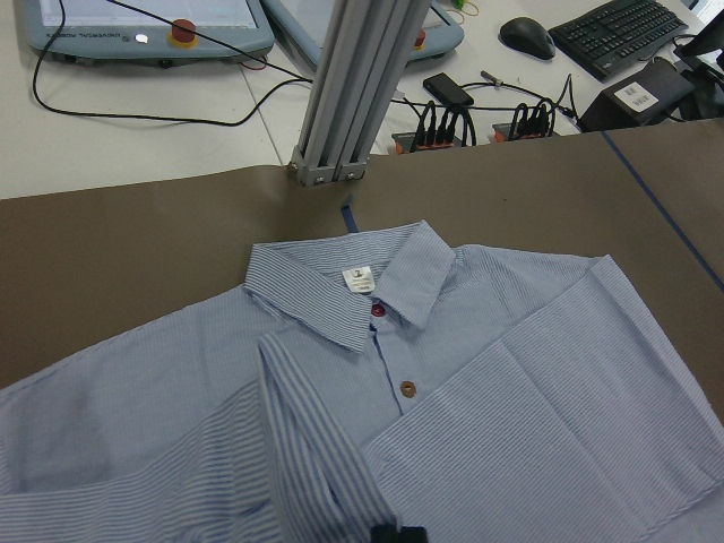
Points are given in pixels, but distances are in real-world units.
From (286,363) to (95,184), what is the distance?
44.7cm

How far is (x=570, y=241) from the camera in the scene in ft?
1.82

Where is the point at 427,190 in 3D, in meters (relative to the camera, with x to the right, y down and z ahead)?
(0.066, -0.085, 0.535)

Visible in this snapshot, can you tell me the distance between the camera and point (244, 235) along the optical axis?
44.3cm

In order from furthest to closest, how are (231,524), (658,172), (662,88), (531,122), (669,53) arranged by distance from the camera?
1. (669,53)
2. (662,88)
3. (531,122)
4. (658,172)
5. (231,524)

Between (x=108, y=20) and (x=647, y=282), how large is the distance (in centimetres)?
70.2

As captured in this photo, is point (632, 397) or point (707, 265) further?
point (707, 265)

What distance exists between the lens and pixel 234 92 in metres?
0.69

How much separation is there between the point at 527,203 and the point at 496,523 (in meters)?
0.34

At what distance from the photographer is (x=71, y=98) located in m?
0.61

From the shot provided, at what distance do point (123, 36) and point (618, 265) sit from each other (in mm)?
634

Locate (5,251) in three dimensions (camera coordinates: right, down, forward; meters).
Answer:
(-0.258, -0.016, 0.378)

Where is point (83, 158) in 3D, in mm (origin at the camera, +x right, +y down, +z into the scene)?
(-303, -125, 569)

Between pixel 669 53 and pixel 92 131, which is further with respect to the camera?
pixel 669 53

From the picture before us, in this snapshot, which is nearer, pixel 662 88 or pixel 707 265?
pixel 707 265

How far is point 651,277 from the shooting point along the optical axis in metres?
0.56

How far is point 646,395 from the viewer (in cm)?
46.7

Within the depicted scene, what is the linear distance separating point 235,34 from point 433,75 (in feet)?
1.02

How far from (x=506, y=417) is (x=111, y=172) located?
47.2 centimetres

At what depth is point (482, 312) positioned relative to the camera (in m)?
0.47

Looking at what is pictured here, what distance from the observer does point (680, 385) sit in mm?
464

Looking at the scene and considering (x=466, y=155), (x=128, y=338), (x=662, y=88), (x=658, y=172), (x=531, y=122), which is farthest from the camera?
(x=662, y=88)

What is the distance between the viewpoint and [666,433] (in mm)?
445
